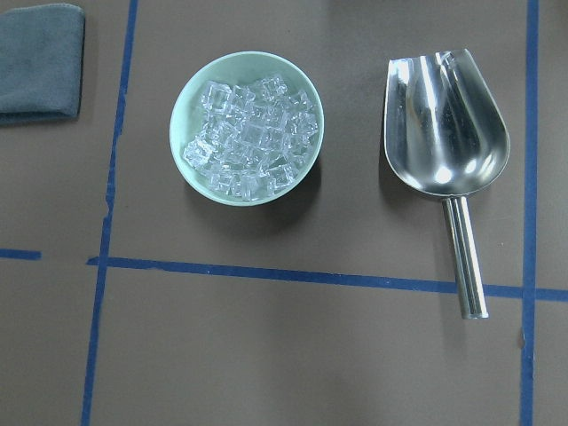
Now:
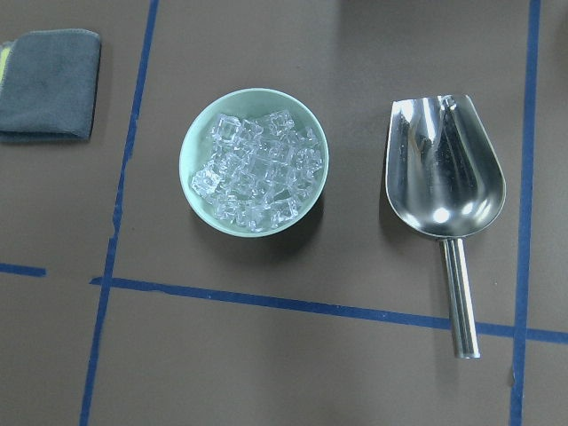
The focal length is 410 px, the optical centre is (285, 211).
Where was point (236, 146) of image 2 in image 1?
[228, 114]
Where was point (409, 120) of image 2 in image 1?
[407, 79]
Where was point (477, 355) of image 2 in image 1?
[485, 315]
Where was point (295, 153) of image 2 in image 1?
[289, 119]
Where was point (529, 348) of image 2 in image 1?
[539, 308]
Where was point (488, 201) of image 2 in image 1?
[492, 158]
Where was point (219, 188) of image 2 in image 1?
[213, 159]
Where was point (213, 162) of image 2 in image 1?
[205, 133]
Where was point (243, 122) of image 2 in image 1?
[234, 88]
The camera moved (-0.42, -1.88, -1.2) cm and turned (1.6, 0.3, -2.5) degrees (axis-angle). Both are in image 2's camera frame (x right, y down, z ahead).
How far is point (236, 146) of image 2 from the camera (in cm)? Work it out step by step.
Match in image 1: (228, 114)
Lens distortion: small
With the camera's turn undone = (228, 114) rotated by (-1.6, -0.3, 2.5) degrees = (230, 124)
Disparity in y = 124 - 146 = -22 px
Pixels from centre = 124 - 211 = -87 px
Depth = (focal length · move down - pixels from centre · move ahead) / disparity = (410 · (-1.88) - (-87) · (-1.2)) / (-22) = (-770.8 - 104.4) / (-22) = -875.2 / (-22) = 39.8 cm
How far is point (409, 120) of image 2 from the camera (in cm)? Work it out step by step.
Match in image 1: (407, 79)
Lens distortion: small
With the camera's turn undone = (407, 79) rotated by (-1.6, -0.3, 2.5) degrees = (409, 97)
Disparity in y = 97 - 120 = -23 px
Pixels from centre = 97 - 211 = -114 px
Depth = (focal length · move down - pixels from centre · move ahead) / disparity = (410 · (-1.88) - (-114) · (-1.2)) / (-23) = (-770.8 - 136.8) / (-23) = -907.6 / (-23) = 39.5 cm
